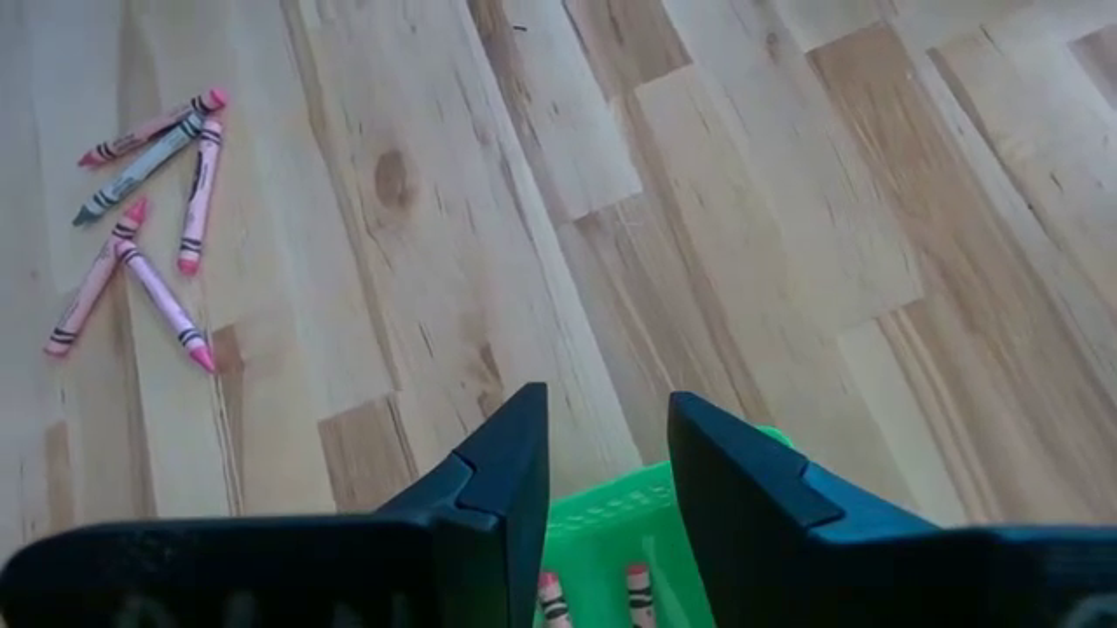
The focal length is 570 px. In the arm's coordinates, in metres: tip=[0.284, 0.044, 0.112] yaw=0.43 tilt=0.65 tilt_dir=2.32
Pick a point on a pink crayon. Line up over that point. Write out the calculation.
Pink crayon: at (192, 341)
Where the gripper would land: (668, 439)
Error right in the image ≈ -0.227 m
Error up in the image ≈ 0.047 m
Image right, in the arm's axes = (cos(yaw), sin(yaw)) = (cos(0.43), sin(0.43)) = (0.909, 0.417)
Image up, in the arm's axes = (-sin(yaw), cos(yaw)) = (-0.417, 0.909)
Move = error right · image right + error up · image up = -0.227 · (0.909, 0.417) + 0.047 · (-0.417, 0.909) = (-0.226, -0.052) m
Target = tip + move = (0.284, 0.044) + (-0.226, -0.052) = (0.058, -0.008) m
Length of the move = √((-0.226)² + (-0.052)²) = 0.232 m
Lined up to begin with (within 0.02 m)? 0.232 ≥ 0.02, so no
